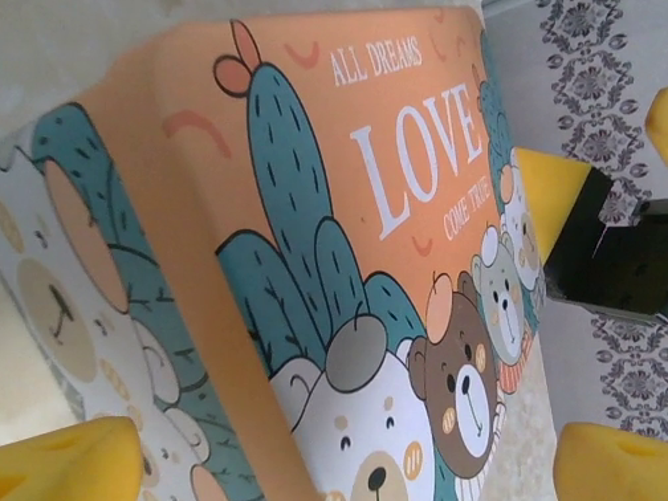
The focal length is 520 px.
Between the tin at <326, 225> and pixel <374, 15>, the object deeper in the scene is pixel <374, 15>.
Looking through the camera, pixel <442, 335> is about 133 mm away.
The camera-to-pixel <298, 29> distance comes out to 99 mm.
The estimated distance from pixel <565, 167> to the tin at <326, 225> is 186 mm.
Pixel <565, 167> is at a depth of 243 mm.
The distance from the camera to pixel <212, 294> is 79 mm.
